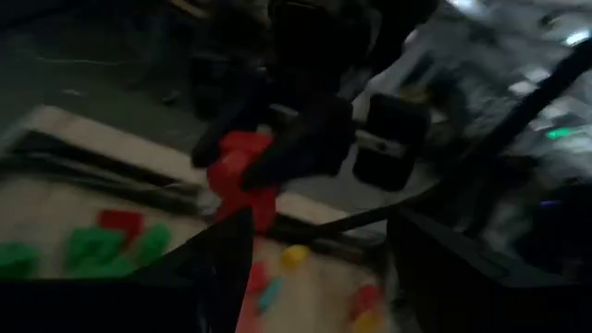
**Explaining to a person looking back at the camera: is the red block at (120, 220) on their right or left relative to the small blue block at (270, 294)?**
right

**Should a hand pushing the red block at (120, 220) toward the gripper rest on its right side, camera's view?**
no

